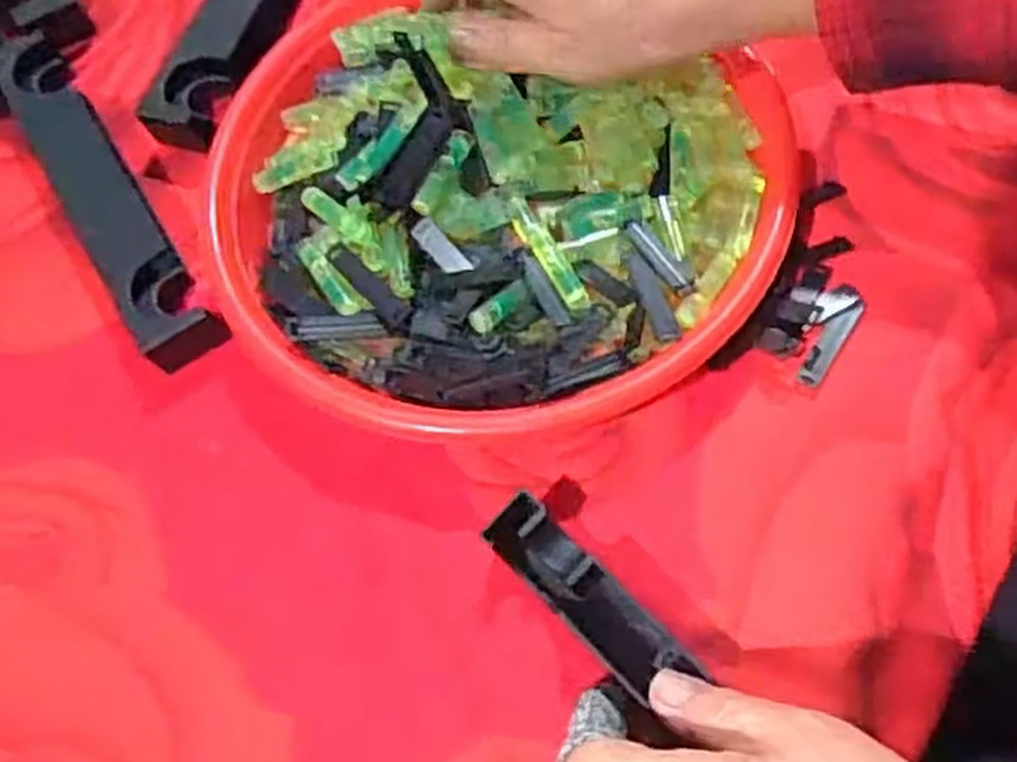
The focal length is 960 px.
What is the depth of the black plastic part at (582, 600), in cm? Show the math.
Edges: (521, 492), (700, 680)
True size ≈ 9.5 cm
Apparent size = √((700 - 521)² + (680 - 492)²) = 260 px
Depth = focal length · true size / apparent size = 960 · 9.5 / 260 = 35.1 cm
